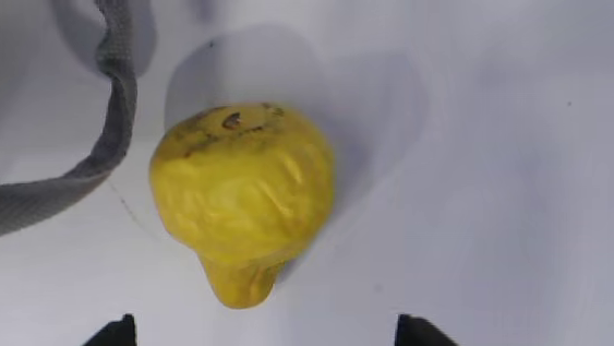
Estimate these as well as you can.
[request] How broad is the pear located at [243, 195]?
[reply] 6.8 centimeters
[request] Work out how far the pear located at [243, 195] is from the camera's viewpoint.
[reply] 18.8 centimeters
